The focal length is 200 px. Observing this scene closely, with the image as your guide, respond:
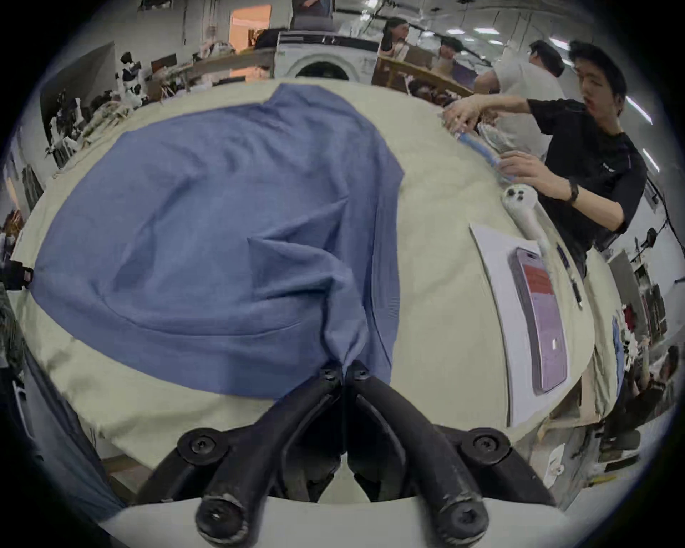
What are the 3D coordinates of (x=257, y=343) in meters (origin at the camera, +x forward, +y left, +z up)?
(0.107, 0.049, -0.040)

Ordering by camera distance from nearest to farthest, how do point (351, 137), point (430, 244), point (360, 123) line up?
point (430, 244)
point (351, 137)
point (360, 123)

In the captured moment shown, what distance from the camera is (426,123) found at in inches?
15.33

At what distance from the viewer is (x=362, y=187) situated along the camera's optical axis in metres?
0.176

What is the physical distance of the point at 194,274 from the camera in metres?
0.118

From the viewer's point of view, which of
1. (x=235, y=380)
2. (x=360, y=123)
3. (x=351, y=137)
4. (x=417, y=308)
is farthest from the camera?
(x=360, y=123)

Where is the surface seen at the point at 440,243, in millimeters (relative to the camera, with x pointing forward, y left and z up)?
(174, -91, 29)

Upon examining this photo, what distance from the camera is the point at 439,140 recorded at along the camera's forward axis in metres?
0.328

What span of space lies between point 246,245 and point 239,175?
0.095 metres

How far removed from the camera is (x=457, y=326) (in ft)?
0.454

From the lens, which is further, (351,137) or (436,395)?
(351,137)

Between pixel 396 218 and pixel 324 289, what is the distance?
3.59 inches

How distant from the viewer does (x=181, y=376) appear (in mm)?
90

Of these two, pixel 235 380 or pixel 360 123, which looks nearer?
pixel 235 380

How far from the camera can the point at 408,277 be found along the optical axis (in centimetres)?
15.2

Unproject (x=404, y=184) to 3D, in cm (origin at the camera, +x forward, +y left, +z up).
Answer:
(20.7, -6.9, 10.1)

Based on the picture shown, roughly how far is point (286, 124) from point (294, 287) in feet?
0.841

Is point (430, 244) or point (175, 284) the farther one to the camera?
point (430, 244)

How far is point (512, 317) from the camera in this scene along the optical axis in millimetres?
145

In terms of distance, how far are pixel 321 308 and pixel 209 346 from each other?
2.91 inches

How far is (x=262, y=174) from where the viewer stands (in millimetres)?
177

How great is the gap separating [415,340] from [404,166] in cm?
20.9

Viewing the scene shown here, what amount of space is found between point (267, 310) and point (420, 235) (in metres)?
0.142
